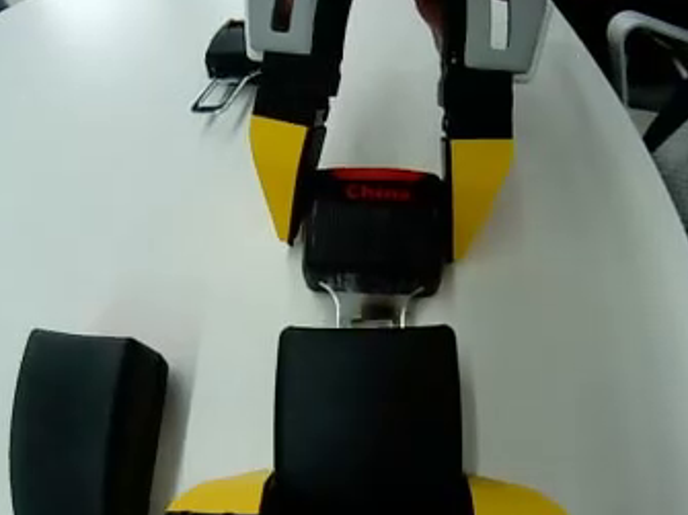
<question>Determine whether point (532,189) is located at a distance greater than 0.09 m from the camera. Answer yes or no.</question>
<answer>Yes.</answer>
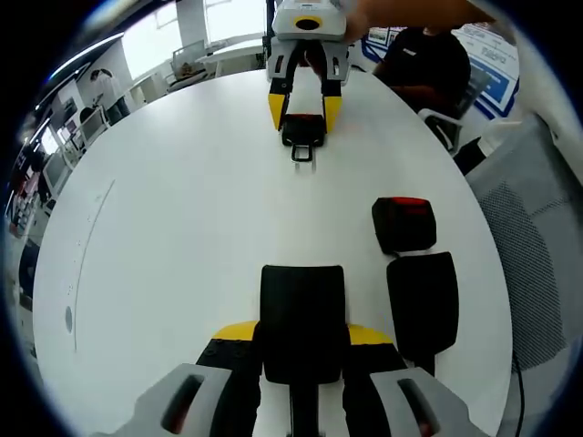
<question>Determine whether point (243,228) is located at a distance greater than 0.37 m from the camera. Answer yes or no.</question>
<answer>No.</answer>
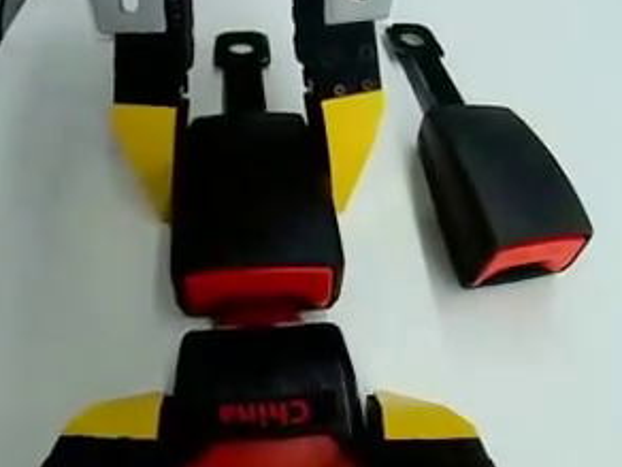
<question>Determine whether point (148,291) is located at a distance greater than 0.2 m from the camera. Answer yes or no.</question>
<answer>No.</answer>
